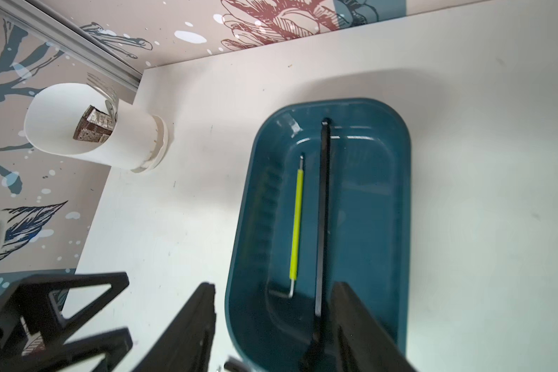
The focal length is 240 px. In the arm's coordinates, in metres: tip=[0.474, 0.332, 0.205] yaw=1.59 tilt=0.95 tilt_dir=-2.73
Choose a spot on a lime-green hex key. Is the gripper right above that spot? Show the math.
Lime-green hex key: at (301, 168)
Going straight down, the gripper lands at: (355, 274)
Error right in the image ≈ -0.051 m
Error up in the image ≈ 0.115 m
Image right, in the arm's axes = (cos(yaw), sin(yaw)) = (cos(1.59), sin(1.59)) = (-0.019, 1.000)
Image up, in the arm's axes = (-sin(yaw), cos(yaw)) = (-1.000, -0.019)
Move = error right · image right + error up · image up = -0.051 · (-0.019, 1.000) + 0.115 · (-1.000, -0.019) = (-0.114, -0.053) m
Goal = tip + move = (0.474, 0.332) + (-0.114, -0.053) = (0.360, 0.279) m
Length of the move = √((-0.114)² + (-0.053)²) = 0.126 m
Lined up (within 0.02 m)? 0.126 ≥ 0.02, so no
